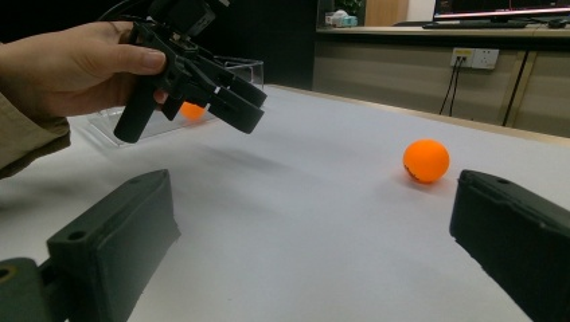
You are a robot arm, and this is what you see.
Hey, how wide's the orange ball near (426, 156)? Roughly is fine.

0.04m

